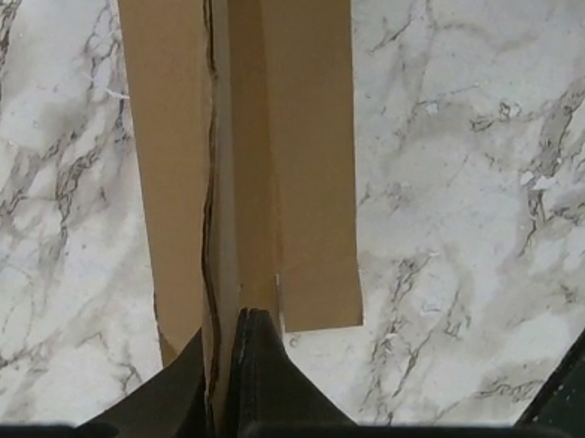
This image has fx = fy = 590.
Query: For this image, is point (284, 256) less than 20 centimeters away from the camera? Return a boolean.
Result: false
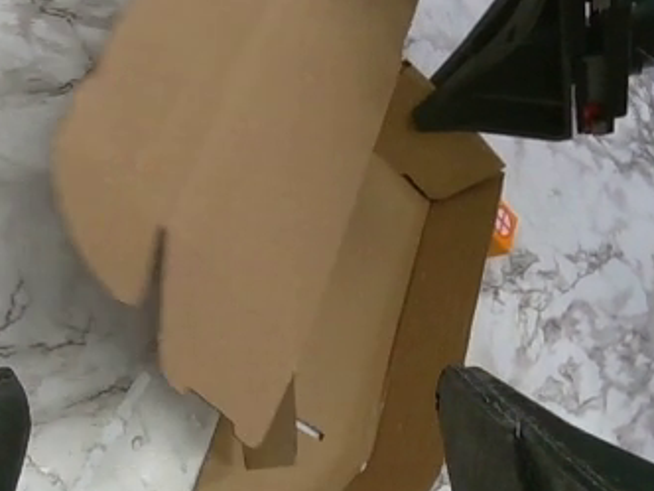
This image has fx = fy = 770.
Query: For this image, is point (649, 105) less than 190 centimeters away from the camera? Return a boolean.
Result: true
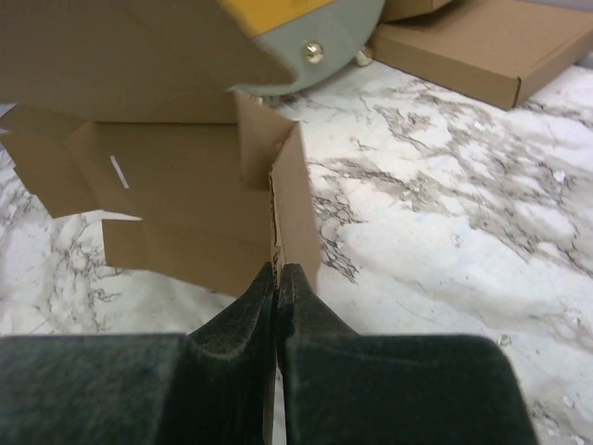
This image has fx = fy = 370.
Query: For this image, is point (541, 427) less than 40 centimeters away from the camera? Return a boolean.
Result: true
